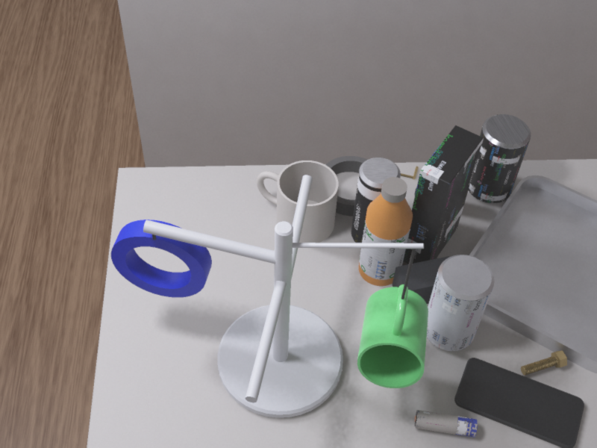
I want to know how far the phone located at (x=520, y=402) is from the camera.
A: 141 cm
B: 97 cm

B

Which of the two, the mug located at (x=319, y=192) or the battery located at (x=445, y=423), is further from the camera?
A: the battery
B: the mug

B

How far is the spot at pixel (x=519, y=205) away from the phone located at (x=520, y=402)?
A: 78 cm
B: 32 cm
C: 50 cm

B

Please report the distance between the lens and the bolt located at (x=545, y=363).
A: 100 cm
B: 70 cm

A

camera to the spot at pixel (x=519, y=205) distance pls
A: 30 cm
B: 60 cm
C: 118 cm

C

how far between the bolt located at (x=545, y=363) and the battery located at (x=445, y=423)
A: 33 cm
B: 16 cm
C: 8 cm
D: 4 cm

B

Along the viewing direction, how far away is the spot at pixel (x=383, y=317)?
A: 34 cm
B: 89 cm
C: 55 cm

B

